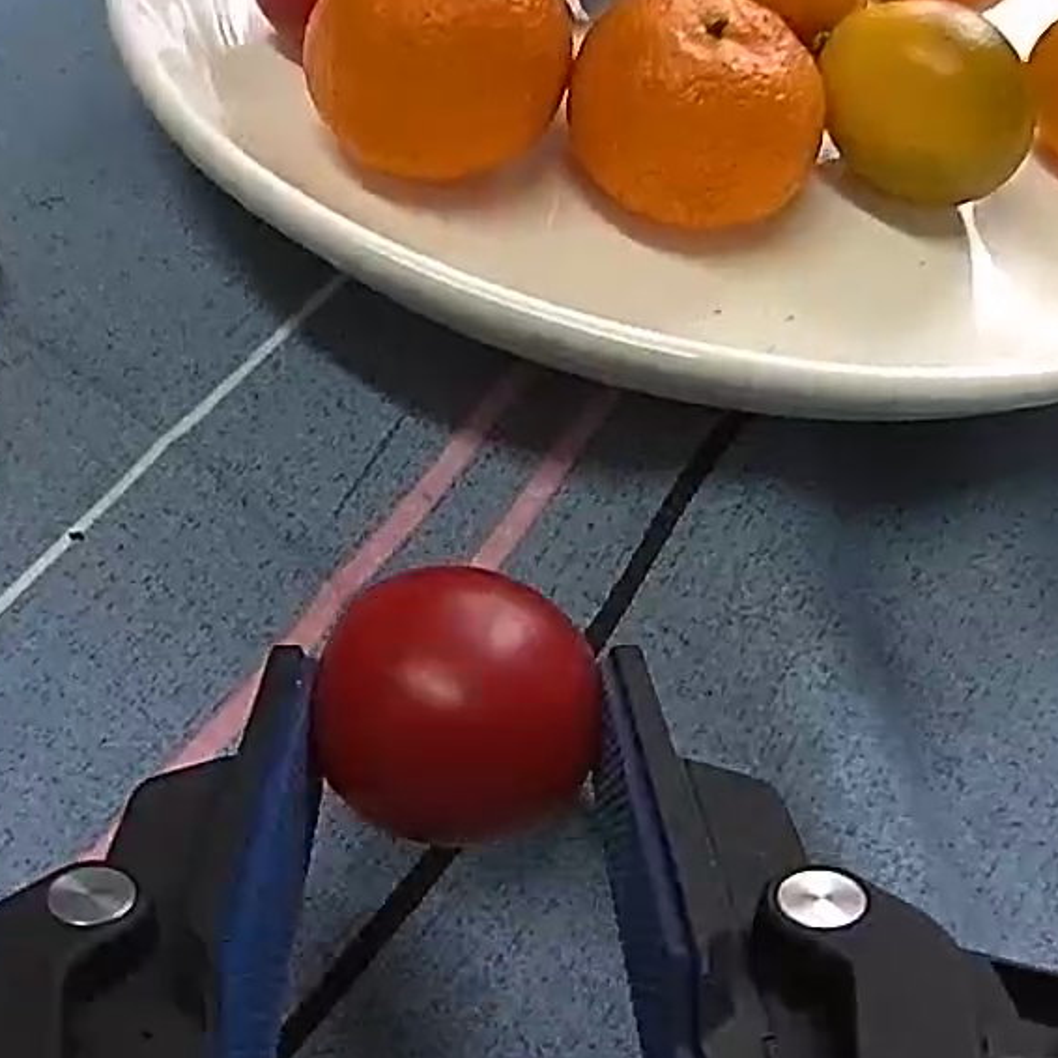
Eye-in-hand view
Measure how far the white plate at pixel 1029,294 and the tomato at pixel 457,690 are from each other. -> 13.6 cm.
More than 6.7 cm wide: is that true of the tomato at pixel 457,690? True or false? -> False.
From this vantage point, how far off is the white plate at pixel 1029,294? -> 18.6 cm.
